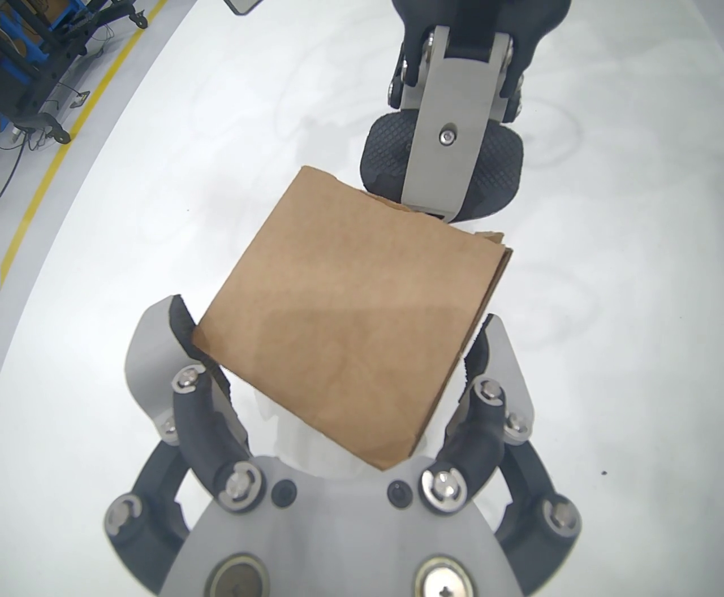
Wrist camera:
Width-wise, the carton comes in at 78 mm.
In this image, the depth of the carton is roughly 82 mm.
